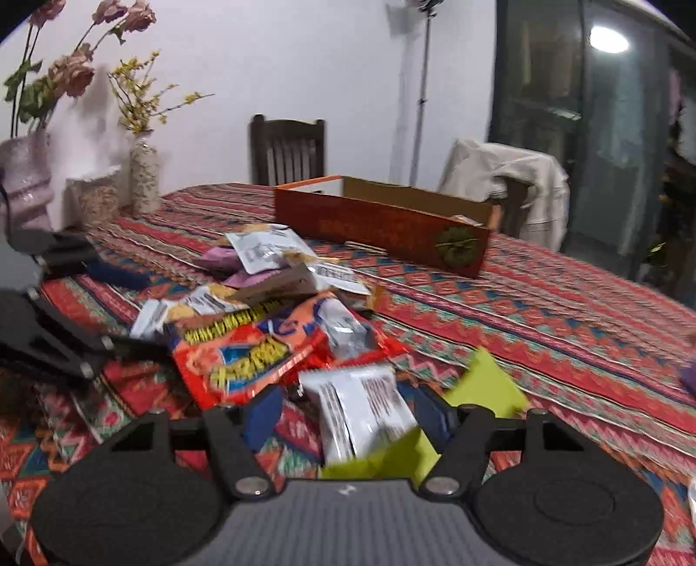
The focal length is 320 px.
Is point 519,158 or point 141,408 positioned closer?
point 141,408

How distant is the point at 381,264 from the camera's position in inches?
15.93

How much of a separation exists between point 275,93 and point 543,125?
158.0 cm

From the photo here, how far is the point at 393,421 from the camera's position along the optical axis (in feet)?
0.59

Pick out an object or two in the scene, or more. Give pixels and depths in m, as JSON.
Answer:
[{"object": "big red chip bag", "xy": [244, 357], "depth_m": 0.194}, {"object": "white label packet", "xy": [366, 409], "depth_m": 0.181}, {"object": "lime-green packet", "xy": [483, 392], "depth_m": 0.184}, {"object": "open orange cardboard box", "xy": [383, 222], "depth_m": 0.415}]

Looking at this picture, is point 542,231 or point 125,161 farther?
point 542,231

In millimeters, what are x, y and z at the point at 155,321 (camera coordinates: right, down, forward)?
(-148, 5, 215)

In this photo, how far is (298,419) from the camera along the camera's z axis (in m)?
0.19

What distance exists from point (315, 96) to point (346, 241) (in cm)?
101.4

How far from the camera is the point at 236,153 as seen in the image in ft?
3.01

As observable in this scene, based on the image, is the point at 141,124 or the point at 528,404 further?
the point at 141,124

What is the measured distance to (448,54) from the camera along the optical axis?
1.36 m

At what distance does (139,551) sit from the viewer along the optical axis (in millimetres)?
32

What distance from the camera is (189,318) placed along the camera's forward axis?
215mm

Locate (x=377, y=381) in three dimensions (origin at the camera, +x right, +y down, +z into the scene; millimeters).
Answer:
(18, 42, 199)

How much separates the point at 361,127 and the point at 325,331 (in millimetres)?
1531

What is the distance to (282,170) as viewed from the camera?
1.08m

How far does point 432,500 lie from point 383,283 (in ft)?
1.02
